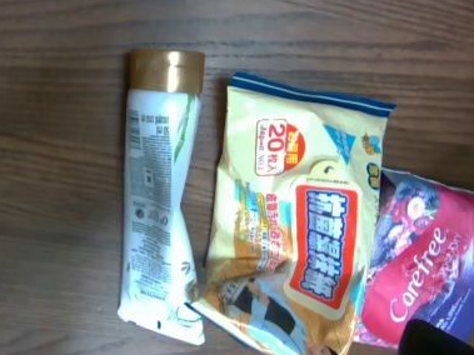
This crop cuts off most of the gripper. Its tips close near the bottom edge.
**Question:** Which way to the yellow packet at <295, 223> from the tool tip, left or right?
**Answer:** right

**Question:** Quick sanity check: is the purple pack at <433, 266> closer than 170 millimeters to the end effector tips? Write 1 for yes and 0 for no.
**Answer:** 0

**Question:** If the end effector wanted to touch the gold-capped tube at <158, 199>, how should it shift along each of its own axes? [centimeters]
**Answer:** left: 1.2 centimeters; down: 4.5 centimeters; forward: 16.8 centimeters

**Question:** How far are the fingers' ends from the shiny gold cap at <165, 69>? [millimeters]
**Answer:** 188 millimeters

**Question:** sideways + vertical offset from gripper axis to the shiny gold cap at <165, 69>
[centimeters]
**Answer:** left: 0.7 centimeters; up: 3.4 centimeters

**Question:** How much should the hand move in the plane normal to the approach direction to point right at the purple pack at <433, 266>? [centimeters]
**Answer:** right: 18.5 centimeters; down: 9.9 centimeters

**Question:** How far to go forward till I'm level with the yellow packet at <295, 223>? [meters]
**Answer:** 0.180 meters

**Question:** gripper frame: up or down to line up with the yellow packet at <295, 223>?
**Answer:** down

